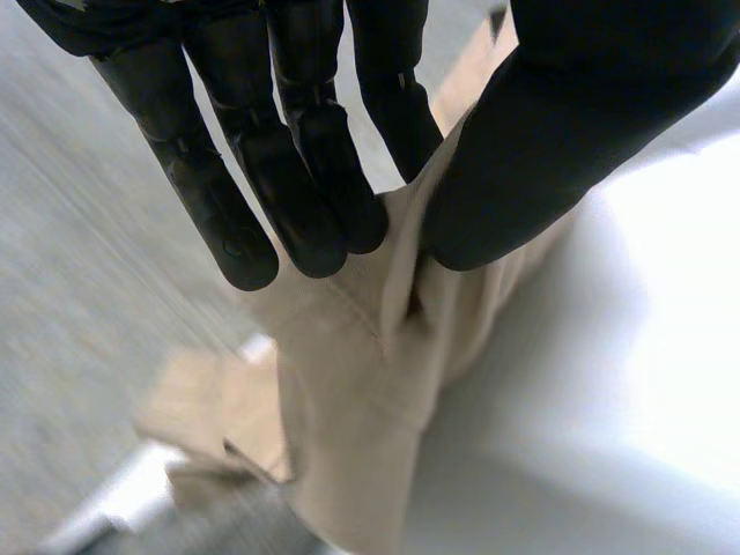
**Question:** How far away from the viewer does the point at (75, 378) sit in centimeters? No need to be exact. Format: JSON
**Answer:** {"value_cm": 53}

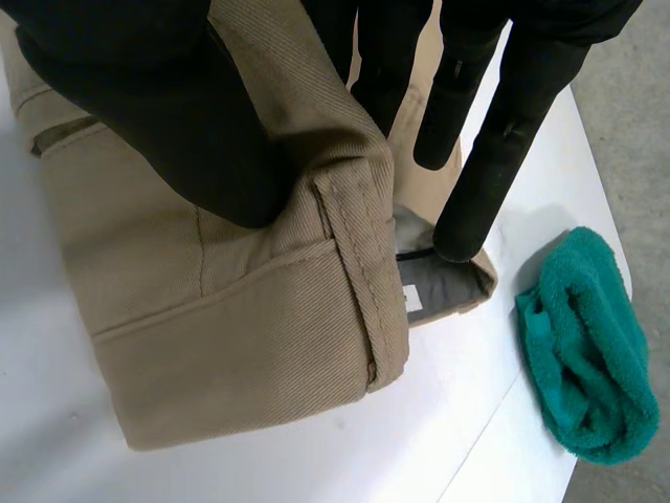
**Question:** How far away from the viewer does the green towel at (585, 368) sit in centimeters? No need to be exact. Format: JSON
**Answer:** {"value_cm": 34}

